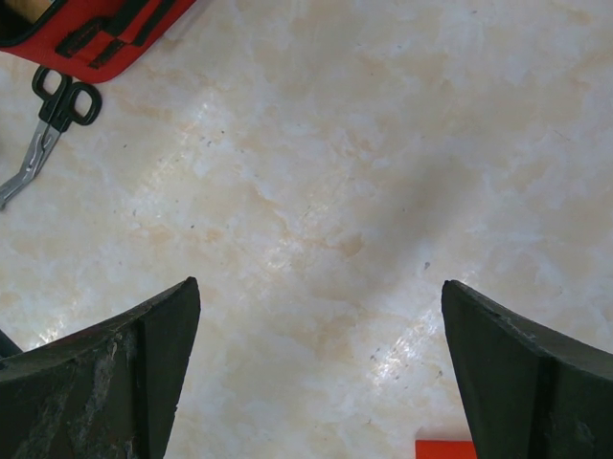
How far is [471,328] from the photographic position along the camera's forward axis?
116mm

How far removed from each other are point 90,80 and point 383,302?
0.291 metres

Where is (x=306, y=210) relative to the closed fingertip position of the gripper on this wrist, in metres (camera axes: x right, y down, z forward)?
(-0.005, -0.036, 0.172)

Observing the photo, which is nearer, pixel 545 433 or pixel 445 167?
pixel 545 433

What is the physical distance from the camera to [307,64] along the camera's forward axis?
310 millimetres

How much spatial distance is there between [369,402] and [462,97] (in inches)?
9.48

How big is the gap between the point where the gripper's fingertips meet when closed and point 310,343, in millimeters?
194

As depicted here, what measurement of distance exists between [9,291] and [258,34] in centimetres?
32.1

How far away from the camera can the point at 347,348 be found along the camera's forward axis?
323mm

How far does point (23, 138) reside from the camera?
37.4 cm

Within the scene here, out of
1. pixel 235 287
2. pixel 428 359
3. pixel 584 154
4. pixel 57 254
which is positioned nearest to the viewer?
pixel 584 154

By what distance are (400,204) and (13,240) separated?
345 mm

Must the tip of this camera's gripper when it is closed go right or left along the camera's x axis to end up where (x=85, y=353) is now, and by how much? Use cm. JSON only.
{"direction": "left", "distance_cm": 4.9}

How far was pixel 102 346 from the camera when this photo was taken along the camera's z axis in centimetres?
8.8

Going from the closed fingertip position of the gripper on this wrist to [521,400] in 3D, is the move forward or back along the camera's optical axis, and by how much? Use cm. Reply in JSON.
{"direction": "back", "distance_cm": 6.2}

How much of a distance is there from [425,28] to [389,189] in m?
0.117

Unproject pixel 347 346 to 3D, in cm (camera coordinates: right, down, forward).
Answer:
(3.2, 9.2, 32.2)

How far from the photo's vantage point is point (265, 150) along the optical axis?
324mm

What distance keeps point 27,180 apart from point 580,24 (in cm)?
45.1

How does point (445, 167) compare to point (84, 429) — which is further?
point (445, 167)

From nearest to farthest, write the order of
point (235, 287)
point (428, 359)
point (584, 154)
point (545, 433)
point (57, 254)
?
point (545, 433), point (584, 154), point (428, 359), point (235, 287), point (57, 254)

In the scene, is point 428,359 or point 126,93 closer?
point 428,359

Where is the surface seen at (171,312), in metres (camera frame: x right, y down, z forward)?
(-0.039, 0.024, 0.124)

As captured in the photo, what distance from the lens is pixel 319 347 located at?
1.076 feet

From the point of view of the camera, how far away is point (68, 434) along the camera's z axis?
0.246 feet

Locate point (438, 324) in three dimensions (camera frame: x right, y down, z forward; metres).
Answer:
(0.099, 0.072, 0.305)

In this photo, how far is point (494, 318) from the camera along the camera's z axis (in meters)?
0.102
